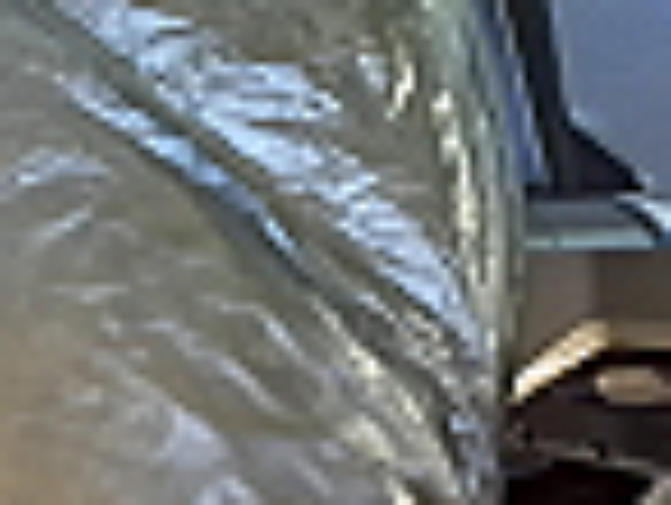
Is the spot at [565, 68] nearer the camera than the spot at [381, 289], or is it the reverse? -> the spot at [381, 289]
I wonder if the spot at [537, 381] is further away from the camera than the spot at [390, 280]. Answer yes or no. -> yes
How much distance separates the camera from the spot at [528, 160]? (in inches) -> 21.3 inches
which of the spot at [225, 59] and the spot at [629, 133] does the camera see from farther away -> the spot at [629, 133]
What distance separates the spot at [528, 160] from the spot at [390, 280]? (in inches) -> 16.5 inches
